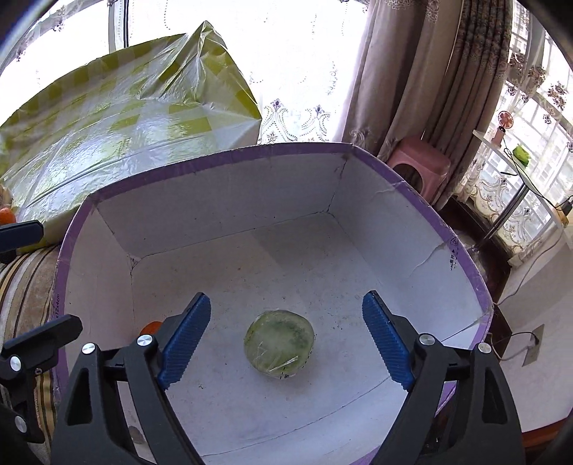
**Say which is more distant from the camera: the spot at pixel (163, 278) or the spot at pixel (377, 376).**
The spot at pixel (163, 278).

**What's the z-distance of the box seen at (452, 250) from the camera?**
Roughly 6.6in.

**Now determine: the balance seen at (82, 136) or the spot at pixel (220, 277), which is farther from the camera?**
Can't see any balance.

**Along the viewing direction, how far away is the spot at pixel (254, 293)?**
Roughly 9.1in.

